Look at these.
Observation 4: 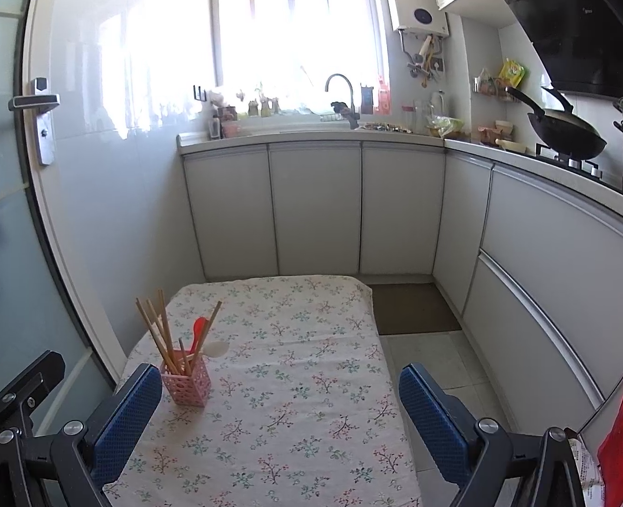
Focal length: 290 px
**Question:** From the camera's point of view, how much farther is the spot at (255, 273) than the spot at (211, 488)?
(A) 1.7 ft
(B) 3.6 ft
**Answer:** B

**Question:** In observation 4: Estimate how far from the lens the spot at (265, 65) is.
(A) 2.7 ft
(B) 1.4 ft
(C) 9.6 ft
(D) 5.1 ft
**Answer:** D

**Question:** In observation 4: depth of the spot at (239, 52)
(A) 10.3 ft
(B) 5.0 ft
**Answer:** B

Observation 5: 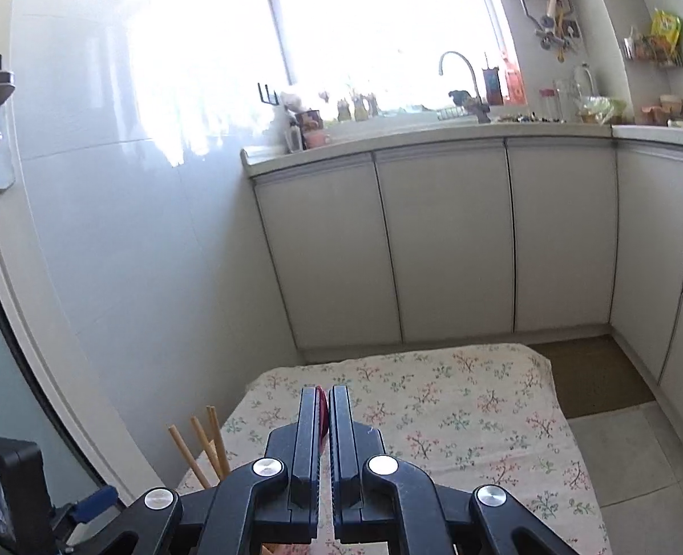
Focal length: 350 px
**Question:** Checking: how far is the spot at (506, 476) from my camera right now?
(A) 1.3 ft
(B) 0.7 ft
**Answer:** A

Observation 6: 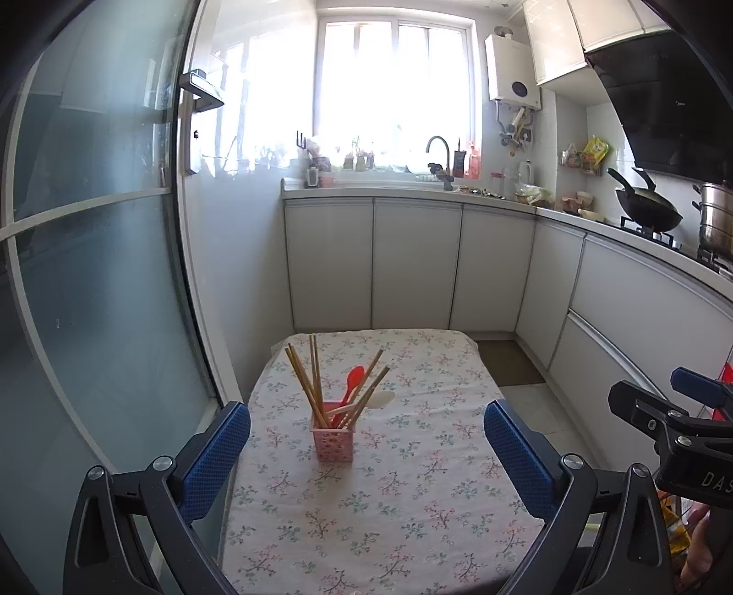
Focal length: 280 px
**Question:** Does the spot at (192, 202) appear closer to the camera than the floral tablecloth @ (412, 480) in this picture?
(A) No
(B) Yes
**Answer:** B

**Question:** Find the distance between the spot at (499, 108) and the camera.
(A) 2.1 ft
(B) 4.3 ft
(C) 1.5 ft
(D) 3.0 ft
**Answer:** B

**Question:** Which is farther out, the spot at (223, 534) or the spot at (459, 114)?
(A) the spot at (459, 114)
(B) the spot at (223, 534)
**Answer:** A

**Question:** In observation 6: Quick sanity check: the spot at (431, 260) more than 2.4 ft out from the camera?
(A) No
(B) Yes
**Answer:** B

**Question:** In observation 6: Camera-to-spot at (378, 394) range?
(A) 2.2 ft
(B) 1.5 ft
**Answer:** A

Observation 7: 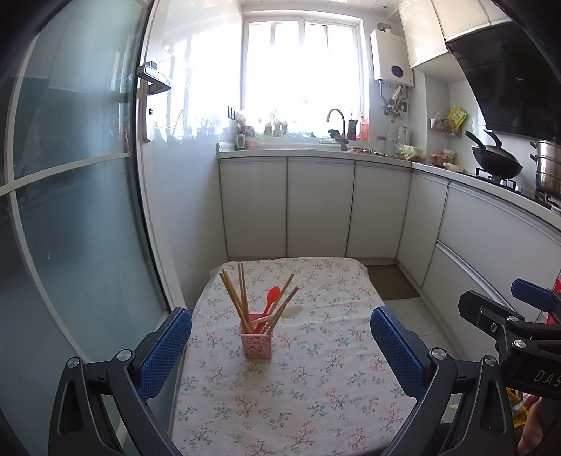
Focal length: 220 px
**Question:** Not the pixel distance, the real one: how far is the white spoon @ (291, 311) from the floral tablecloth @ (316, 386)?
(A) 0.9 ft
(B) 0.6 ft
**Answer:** A

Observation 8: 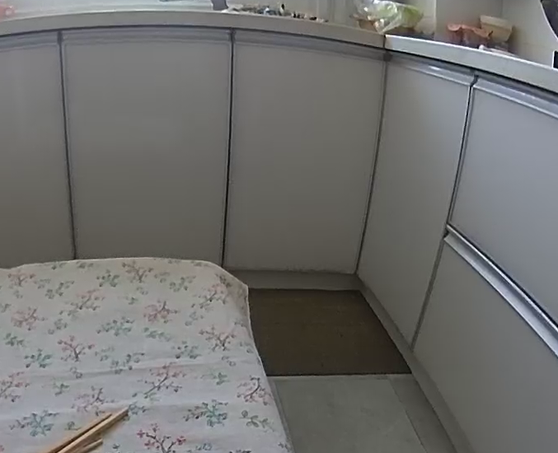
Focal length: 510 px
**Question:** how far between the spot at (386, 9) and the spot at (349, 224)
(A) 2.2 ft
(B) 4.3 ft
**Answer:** A

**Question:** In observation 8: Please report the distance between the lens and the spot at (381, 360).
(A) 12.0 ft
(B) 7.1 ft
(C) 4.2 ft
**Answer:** C

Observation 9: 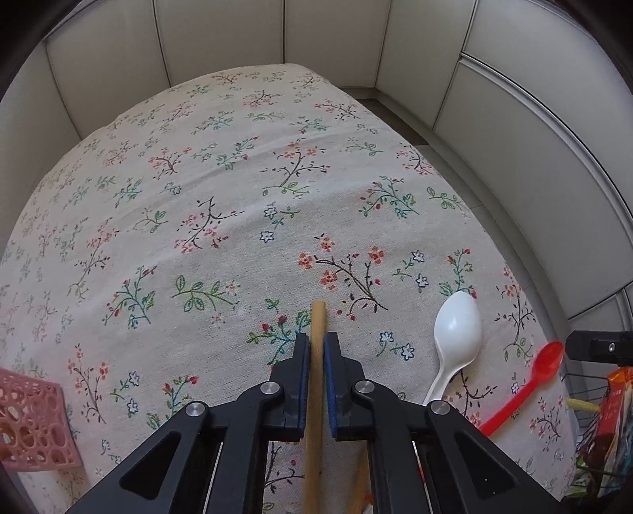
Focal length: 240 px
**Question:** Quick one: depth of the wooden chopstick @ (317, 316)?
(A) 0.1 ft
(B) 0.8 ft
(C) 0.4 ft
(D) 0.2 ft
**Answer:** C

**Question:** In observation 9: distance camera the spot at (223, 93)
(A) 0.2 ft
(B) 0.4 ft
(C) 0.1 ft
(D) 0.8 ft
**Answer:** D

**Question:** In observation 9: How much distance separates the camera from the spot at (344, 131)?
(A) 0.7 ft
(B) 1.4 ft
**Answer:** A

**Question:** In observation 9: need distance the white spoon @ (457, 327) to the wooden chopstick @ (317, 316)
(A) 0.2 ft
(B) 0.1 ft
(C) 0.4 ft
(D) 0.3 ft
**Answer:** D

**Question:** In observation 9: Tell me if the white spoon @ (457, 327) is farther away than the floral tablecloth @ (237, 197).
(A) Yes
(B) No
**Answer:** B

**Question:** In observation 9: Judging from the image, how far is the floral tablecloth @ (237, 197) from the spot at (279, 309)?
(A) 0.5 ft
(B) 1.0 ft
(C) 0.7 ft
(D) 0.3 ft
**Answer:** D

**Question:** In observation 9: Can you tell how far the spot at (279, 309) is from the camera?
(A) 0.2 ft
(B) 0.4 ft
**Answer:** B

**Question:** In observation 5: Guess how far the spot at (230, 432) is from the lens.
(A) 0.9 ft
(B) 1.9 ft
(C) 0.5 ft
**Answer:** B

